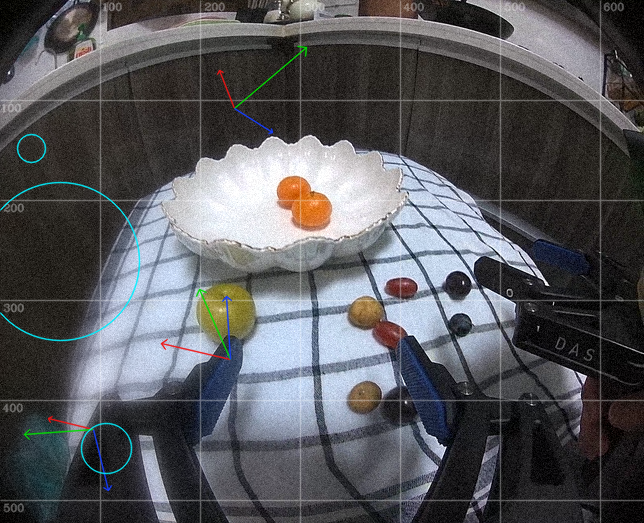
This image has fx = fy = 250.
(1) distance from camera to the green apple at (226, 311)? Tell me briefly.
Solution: The camera is 16.9 centimetres from the green apple at (226, 311).
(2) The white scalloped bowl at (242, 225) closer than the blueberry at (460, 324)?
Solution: nope
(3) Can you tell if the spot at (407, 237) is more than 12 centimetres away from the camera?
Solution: yep
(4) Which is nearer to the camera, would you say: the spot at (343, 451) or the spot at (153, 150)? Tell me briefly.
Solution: the spot at (343, 451)
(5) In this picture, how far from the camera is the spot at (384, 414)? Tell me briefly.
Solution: 14.7 centimetres or so.
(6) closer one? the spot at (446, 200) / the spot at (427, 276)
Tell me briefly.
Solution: The spot at (427, 276), I think.
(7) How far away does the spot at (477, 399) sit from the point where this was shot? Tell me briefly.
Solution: Roughly 6.3 centimetres from the viewpoint.
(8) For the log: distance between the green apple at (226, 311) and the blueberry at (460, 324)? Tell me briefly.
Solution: Roughly 19.3 centimetres.
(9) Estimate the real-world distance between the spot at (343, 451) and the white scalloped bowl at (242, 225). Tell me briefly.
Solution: Close to 26.5 centimetres.
